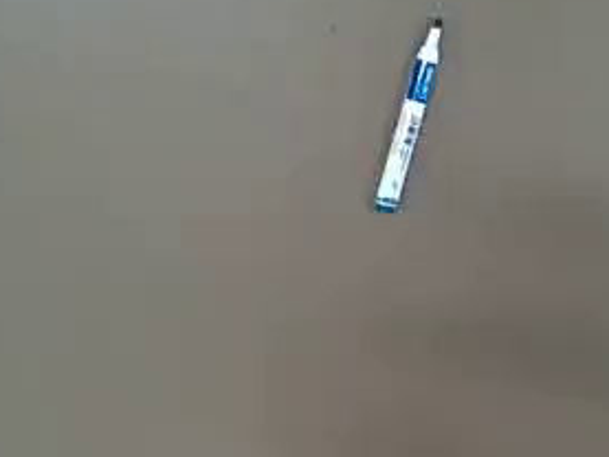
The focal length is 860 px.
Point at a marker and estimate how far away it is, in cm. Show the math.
Pixel: (423, 71)
Edge pixels: (384, 212), (439, 18)
Apparent size = √((439 − 384)² + (212 − 18)²) = 202 px
True size ≈ 13.9 cm
Distance = focal length × true size ÷ apparent size = 860 × 13.9 ÷ 202 = 59.2 cm
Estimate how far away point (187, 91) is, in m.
0.589
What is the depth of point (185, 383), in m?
0.633
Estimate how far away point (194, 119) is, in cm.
59.3
